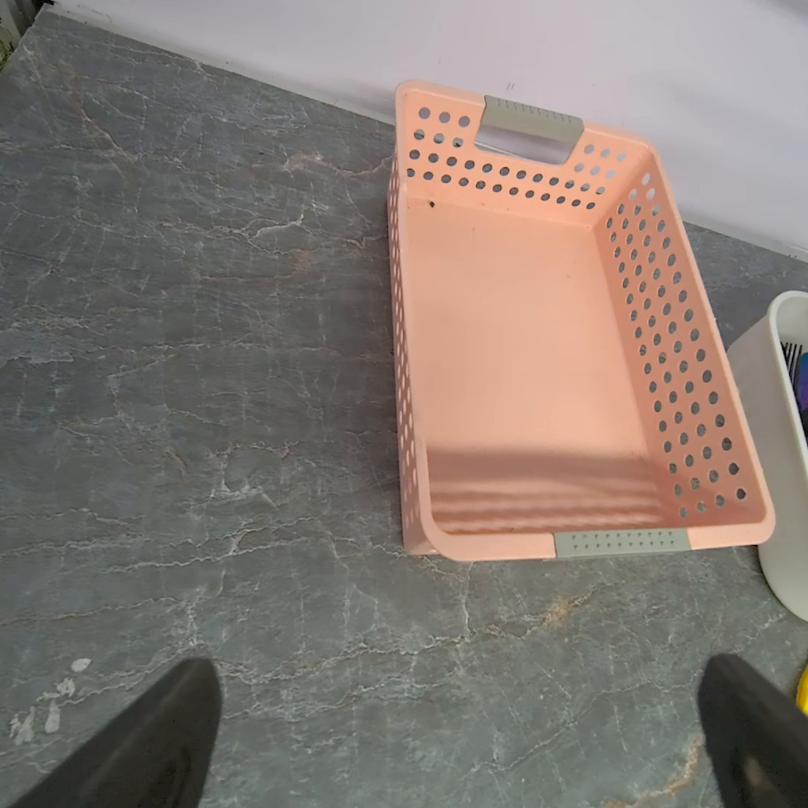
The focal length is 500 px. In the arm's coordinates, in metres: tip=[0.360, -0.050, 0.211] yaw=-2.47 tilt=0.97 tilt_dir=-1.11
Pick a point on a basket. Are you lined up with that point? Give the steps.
Basket: at (575, 445)
Spot straight below the gripper: (334, 685)
Offset right in the image ≈ 0.157 m
Offset up in the image ≈ 0.143 m
Image right, in the arm's axes = (cos(yaw), sin(yaw)) = (cos(-2.47), sin(-2.47)) = (-0.783, -0.622)
Image up, in the arm's axes = (-sin(yaw), cos(yaw)) = (0.622, -0.783)
Move = offset right × image right + offset up × image up = 0.157 × (-0.783, -0.622) + 0.143 × (0.622, -0.783) = (-0.034, -0.210) m
Goal = tip + move = (0.360, -0.050) + (-0.034, -0.210) = (0.326, -0.260) m
Distance to move = √((-0.034)² + (-0.210)²) = 0.213 m
Lined up (within 0.02 m)? 0.213 ≥ 0.02, so no
